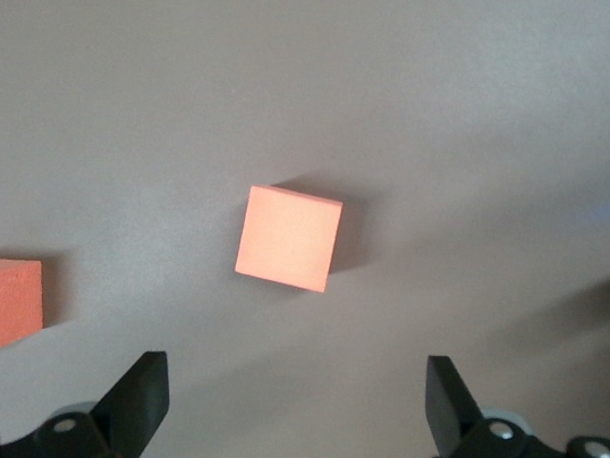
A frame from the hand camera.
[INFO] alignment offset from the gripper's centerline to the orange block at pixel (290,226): left: 0.01 m, then up: 0.04 m
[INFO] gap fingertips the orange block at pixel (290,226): 0.14 m
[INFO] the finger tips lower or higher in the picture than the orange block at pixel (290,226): lower
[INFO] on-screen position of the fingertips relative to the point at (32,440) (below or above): above
